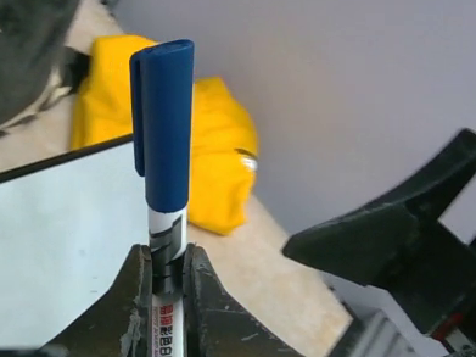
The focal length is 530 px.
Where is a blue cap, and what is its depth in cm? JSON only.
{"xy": [162, 63], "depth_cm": 11.2}
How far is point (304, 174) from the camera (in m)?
0.851
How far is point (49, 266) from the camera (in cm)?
37.4
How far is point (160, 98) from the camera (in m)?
0.116
